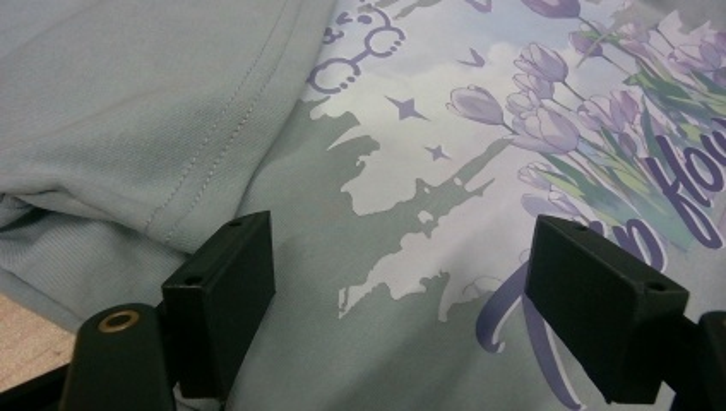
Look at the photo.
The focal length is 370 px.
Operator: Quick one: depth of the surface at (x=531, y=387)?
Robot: 103 millimetres
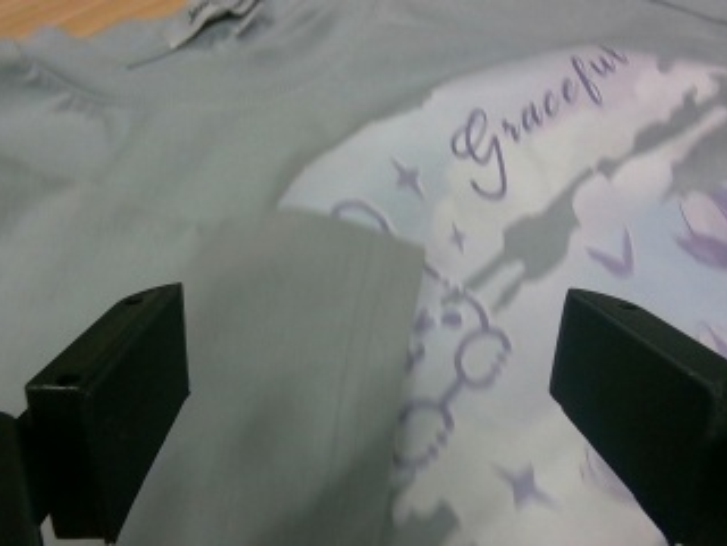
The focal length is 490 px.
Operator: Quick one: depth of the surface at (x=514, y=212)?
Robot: 175 millimetres
